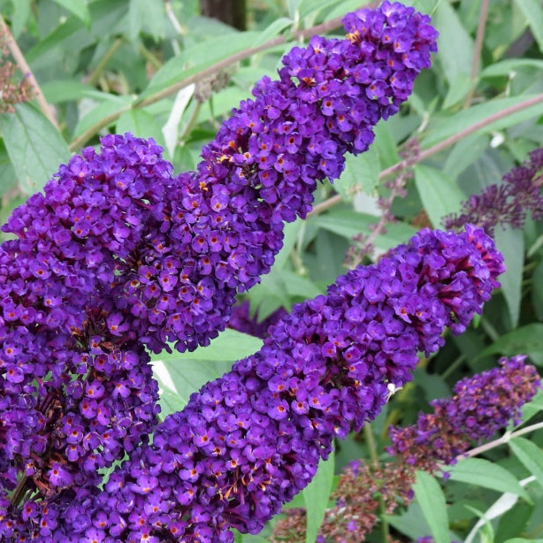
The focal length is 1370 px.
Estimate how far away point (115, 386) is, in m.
0.529
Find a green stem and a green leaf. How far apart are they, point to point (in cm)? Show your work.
Green stem: at (199, 75), depth ≈ 70.0 cm
Green leaf: at (197, 60), depth ≈ 73.3 cm
Gap across the image ≈ 1.3 cm
Depth gap = 73.3 - 70.0 = 3.3 cm
Distance = sqrt(gap across the image^2 + depth gap^2) = sqrt(1.3^2 + 3.3^2) = 3.5 cm
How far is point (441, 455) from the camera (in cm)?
62.9
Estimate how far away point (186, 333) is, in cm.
53.1
